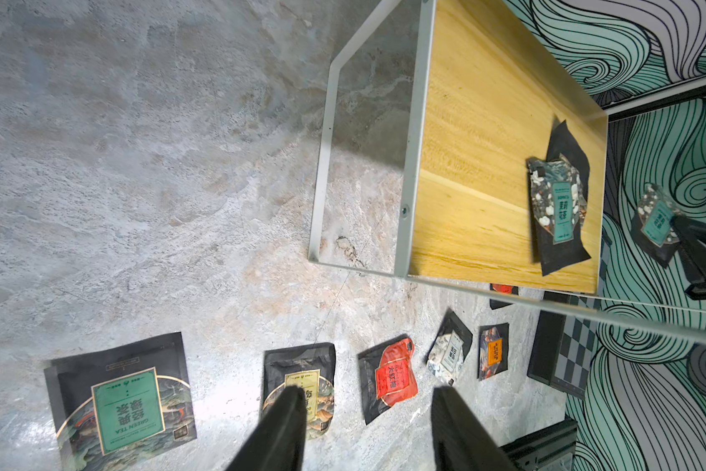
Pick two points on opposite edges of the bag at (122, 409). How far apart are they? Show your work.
Real span ≈ 8.8 cm
Opposite edges: (109, 349), (135, 462)
Apparent span = √((135 - 109)² + (462 - 349)²) = 116 px
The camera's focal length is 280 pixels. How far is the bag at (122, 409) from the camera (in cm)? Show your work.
Depth = focal length × real span / apparent span = 280 × 8.8 / 116 = 21.2 cm
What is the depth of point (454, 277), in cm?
18.4
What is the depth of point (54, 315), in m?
0.196
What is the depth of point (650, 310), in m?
0.620
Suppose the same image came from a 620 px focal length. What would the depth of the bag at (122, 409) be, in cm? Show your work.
Depth = focal length × real span / apparent span = 620 × 8.8 / 116 = 47.0 cm
